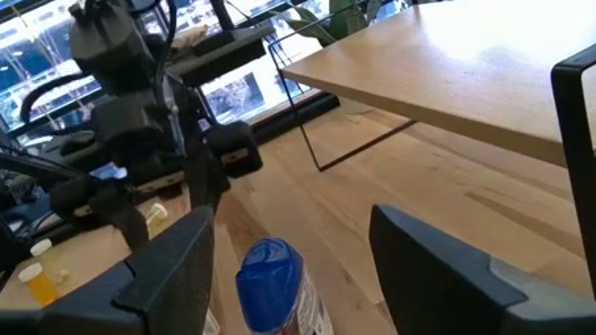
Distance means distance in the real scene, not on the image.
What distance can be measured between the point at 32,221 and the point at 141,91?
0.536 meters

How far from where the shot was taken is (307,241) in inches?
17.26

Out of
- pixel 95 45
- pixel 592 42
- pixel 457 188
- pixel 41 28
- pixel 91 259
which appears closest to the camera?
pixel 592 42

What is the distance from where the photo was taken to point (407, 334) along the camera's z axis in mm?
90

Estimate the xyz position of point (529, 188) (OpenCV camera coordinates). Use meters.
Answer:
(0.201, 0.018, 0.393)

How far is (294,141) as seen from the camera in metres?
0.702

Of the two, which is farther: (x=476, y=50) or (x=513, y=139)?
(x=476, y=50)

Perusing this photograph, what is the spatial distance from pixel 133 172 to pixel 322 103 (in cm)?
47.6

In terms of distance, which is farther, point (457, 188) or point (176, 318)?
point (457, 188)

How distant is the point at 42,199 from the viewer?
763mm

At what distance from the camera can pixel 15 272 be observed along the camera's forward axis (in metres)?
0.638

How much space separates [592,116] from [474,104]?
0.061 metres

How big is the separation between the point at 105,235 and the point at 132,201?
305 mm

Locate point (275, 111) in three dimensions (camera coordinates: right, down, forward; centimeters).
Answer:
(-4.5, -11.1, 82.9)

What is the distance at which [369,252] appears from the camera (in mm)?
390

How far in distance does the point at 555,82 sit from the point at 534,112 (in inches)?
1.74

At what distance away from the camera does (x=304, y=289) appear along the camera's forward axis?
276 mm

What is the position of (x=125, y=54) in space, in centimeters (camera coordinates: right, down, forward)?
(-14.4, -9.4, 33.9)

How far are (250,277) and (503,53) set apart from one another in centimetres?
21.3

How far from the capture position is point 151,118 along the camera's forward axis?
1.138 feet

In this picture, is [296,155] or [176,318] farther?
[296,155]

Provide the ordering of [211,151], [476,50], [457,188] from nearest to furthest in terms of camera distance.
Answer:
[476,50] < [211,151] < [457,188]

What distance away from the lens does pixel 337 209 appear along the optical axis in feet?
1.547
